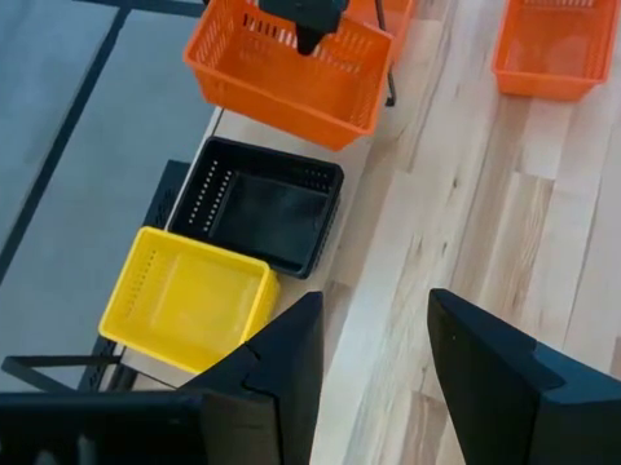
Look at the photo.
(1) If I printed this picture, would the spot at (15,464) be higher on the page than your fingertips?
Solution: No.
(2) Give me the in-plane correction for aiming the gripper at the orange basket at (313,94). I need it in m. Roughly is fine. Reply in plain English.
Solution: 0.03 meters to the left and 0.05 meters up in the end effector's frame.
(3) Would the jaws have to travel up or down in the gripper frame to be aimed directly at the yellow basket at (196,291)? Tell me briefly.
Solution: The gripper should go down.
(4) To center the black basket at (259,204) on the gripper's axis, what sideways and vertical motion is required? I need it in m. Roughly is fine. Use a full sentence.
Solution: The gripper should go 0.10 meters to the left and 0.08 meters down.
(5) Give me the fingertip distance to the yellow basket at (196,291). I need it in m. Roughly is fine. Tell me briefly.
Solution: 0.38 meters from the fingertips.
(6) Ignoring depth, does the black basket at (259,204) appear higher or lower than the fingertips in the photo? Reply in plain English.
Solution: The black basket at (259,204) is higher in the photo.
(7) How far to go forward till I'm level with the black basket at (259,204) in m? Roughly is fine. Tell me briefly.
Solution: Close to 0.37 meters.
